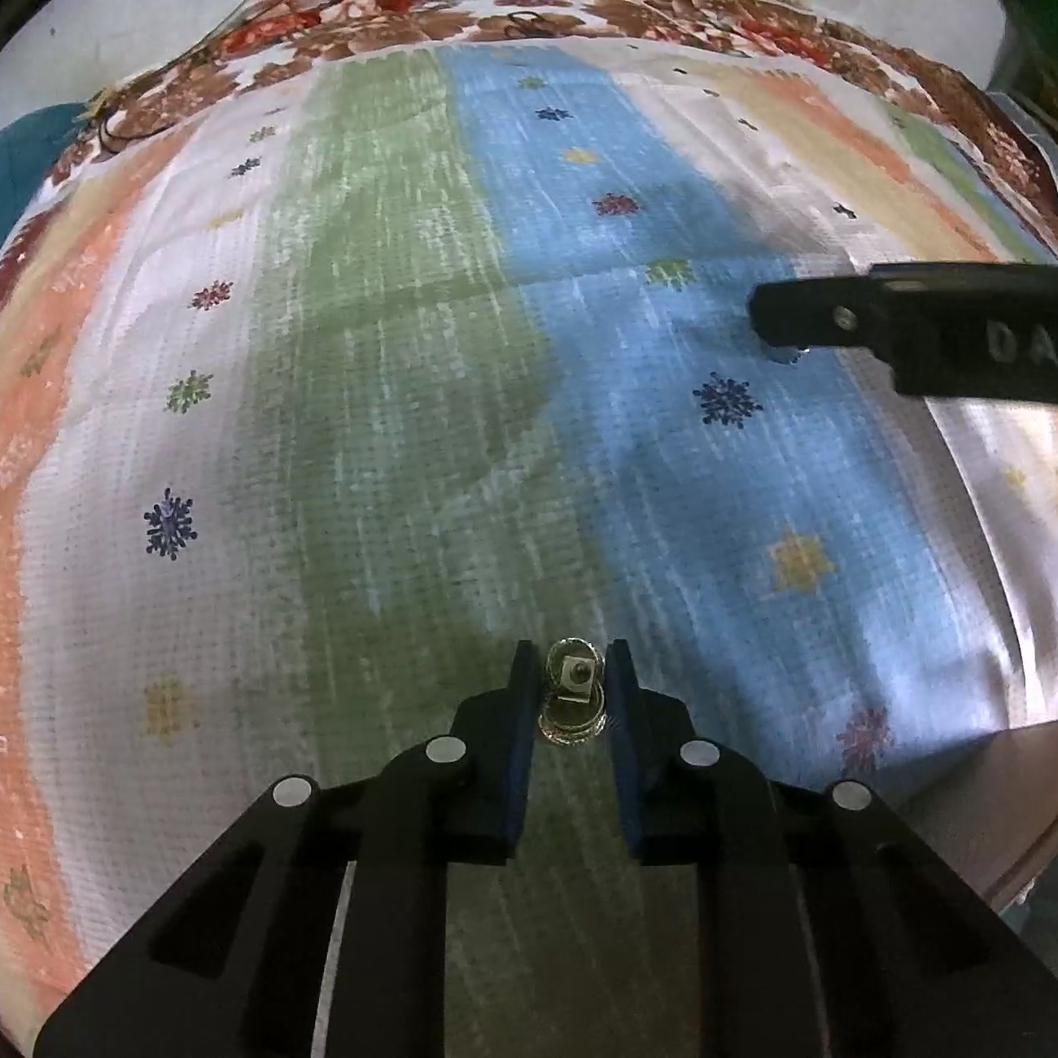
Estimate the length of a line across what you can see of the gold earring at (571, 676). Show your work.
True span ~ 2.7 cm
Opposite edges: (571, 637), (571, 744)
Span in the image = 744 - 637 = 107 px
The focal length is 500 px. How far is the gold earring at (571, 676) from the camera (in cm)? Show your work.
Distance = focal length * true span / span in the image = 500 * 2.7 / 107 = 12.6 cm
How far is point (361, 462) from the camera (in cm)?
13.7
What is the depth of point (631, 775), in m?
0.073
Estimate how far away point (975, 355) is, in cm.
6.1
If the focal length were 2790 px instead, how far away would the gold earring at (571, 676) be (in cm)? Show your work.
Distance = focal length * true span / span in the image = 2790 * 2.7 / 107 = 70.4 cm
